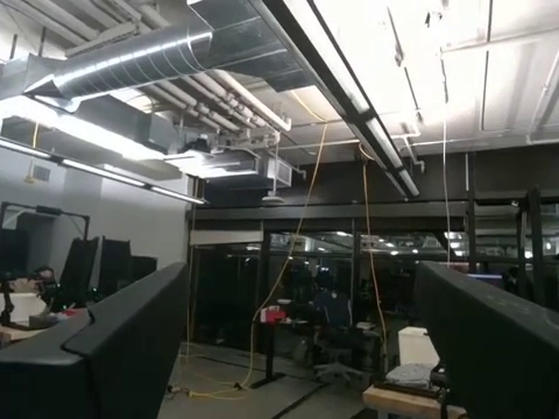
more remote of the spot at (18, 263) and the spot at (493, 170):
the spot at (493, 170)
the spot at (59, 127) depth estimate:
3.40 meters
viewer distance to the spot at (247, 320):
5.27 meters
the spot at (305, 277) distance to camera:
5.13 meters
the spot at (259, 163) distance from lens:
5.05 meters
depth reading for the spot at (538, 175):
4.31 meters
